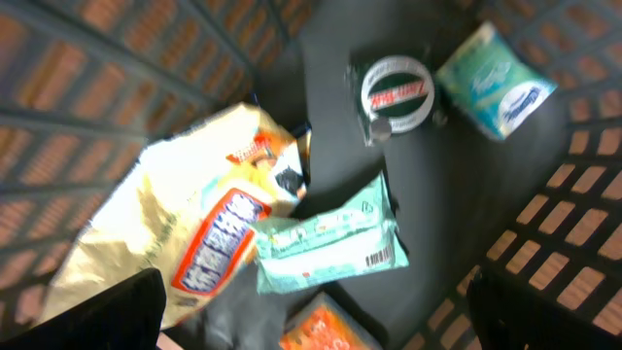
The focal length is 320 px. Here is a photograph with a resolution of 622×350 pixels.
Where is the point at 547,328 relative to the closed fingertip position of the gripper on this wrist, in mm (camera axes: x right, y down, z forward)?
(49, -2, -31)

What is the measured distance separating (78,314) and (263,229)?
0.550 ft

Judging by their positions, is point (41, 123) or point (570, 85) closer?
point (41, 123)

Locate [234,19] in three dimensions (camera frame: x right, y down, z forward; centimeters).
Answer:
(-4.4, -8.7, 17.5)

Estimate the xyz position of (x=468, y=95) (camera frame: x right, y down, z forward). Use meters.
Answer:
(0.123, -0.063, 0.247)

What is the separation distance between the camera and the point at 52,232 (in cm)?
16.8

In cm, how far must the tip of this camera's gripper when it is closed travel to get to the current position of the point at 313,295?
19.4

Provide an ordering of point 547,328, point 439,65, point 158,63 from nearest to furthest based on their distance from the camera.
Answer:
point 547,328, point 158,63, point 439,65

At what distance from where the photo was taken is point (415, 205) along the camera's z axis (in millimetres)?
273

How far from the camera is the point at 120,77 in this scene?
133 millimetres

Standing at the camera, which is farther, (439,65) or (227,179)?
(439,65)

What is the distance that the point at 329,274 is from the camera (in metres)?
0.251

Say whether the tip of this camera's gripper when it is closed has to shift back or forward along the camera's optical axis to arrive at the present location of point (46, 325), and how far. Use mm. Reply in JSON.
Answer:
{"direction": "back", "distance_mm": 33}

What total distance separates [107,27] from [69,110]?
37mm

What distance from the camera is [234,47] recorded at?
7.71 inches

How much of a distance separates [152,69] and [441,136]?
22.4 cm

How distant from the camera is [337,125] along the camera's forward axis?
0.908ft

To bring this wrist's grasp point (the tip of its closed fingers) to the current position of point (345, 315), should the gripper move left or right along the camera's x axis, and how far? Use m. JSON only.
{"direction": "right", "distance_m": 0.028}

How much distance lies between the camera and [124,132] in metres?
0.162

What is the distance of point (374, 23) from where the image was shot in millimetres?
270

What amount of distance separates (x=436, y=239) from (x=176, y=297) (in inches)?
8.31

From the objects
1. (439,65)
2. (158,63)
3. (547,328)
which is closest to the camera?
(547,328)

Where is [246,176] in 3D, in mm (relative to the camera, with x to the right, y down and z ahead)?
(-48, 0, 229)

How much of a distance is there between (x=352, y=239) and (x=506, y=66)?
0.175 m

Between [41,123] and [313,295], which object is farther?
[313,295]

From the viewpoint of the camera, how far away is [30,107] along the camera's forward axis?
108 millimetres

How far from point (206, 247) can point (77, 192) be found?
9.3 cm
